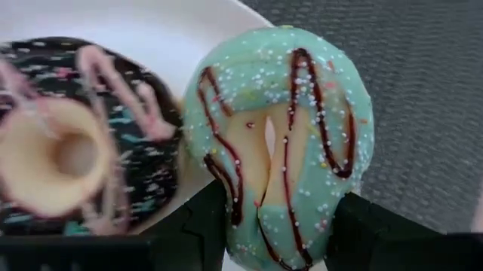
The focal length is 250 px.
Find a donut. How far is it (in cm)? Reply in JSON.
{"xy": [275, 76], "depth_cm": 7.5}
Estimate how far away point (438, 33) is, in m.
0.192
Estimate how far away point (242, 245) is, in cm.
7.8
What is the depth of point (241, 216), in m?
0.078
